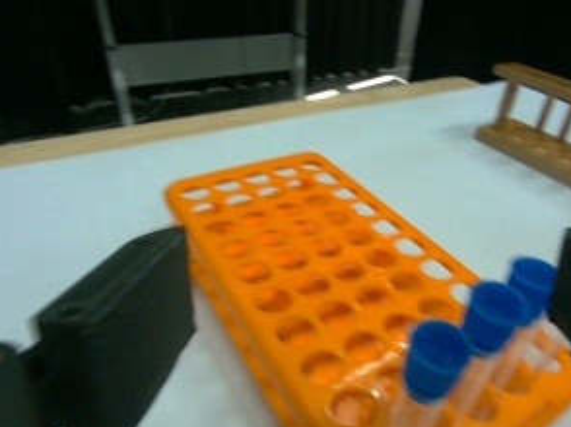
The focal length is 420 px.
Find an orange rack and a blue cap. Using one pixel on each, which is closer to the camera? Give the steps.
Orange rack: pixel (321, 276), depth ≈ 22.4 cm
Blue cap: pixel (500, 307), depth ≈ 12.1 cm
Depths: 12.1 < 22.4
Closer to the camera: blue cap
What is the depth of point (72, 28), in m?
1.789
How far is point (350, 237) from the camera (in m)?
0.259
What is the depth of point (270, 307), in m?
0.211
